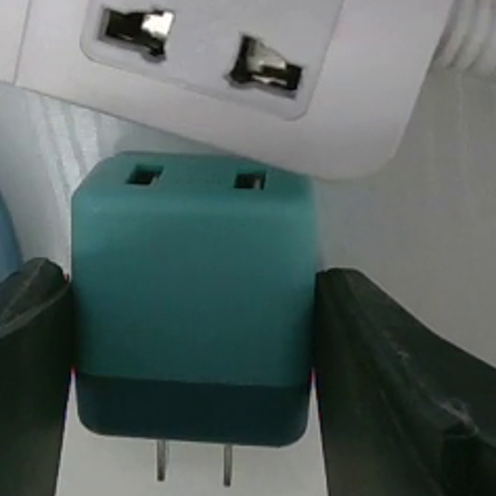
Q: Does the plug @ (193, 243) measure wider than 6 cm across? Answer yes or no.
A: no
